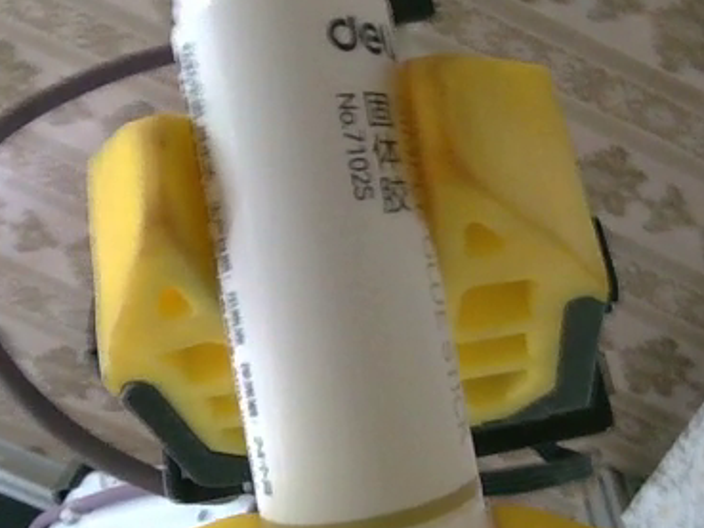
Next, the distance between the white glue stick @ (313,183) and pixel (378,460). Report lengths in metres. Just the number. 0.028
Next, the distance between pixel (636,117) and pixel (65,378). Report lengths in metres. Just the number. 0.634
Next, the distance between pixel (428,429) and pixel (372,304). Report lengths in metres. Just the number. 0.014
